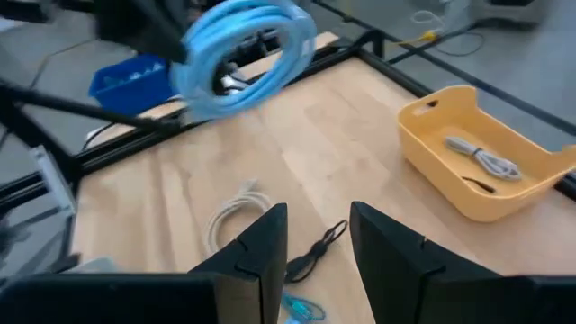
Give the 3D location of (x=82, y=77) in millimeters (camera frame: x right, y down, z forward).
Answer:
(-2362, -972, 3290)

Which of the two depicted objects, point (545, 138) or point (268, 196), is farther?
point (545, 138)

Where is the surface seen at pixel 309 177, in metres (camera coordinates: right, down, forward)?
(0.034, 0.026, 0.513)

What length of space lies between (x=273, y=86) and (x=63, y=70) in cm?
444.5

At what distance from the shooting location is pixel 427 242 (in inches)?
2.83

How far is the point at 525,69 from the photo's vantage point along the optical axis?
72.45 inches

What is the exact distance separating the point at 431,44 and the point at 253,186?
2299 mm

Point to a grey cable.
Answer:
(482, 157)

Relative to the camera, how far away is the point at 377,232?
0.078 metres

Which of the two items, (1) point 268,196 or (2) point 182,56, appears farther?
(1) point 268,196

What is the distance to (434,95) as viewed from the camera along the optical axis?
0.474 metres

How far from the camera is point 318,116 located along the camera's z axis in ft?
2.037

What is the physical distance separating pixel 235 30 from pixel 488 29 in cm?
273.3

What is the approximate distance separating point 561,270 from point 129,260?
0.600m

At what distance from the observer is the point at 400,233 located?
7.6cm

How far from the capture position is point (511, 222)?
15.14 inches

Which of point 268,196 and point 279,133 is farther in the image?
point 279,133

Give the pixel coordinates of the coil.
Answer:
[243,54]

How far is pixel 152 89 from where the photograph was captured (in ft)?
7.017
